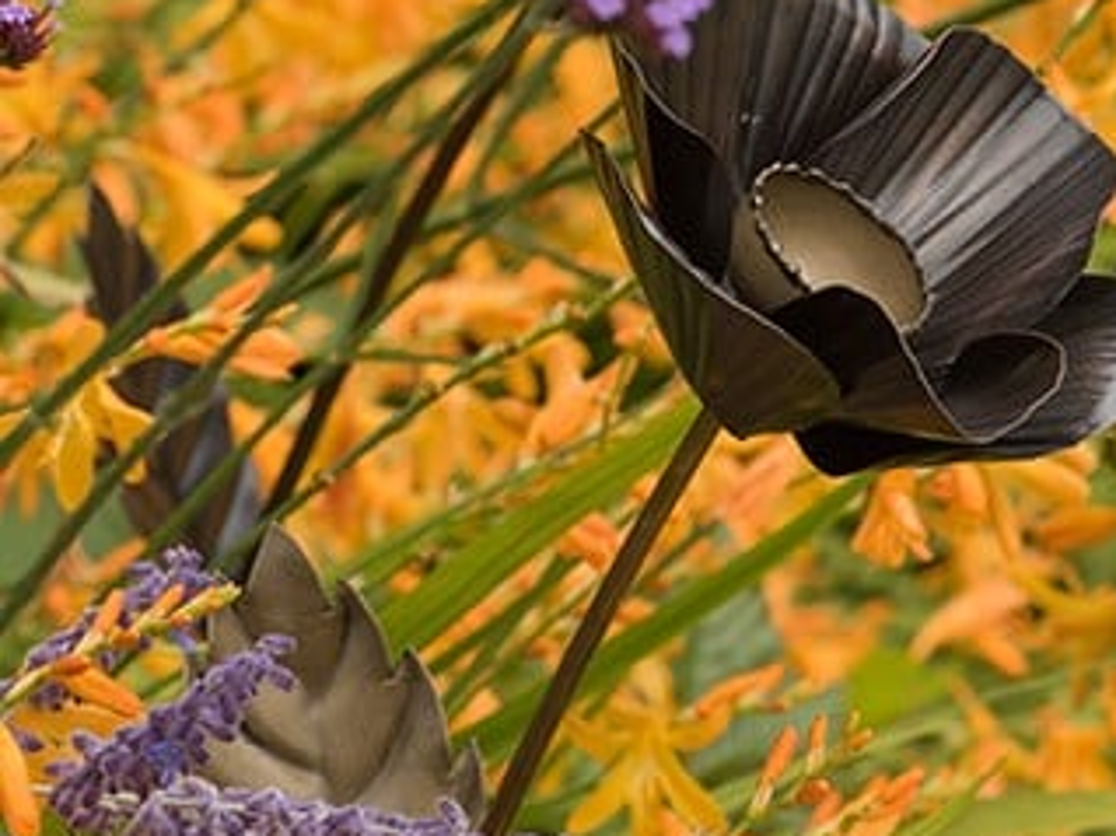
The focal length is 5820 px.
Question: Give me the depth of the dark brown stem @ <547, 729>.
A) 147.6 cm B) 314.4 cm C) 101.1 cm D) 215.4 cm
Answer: C

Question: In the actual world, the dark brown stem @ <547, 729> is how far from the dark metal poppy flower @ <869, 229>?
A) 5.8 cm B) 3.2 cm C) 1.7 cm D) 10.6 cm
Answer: D

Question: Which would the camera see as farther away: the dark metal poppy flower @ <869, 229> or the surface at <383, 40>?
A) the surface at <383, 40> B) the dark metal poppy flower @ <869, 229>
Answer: A

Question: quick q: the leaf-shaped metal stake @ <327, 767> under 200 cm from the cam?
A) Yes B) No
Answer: A

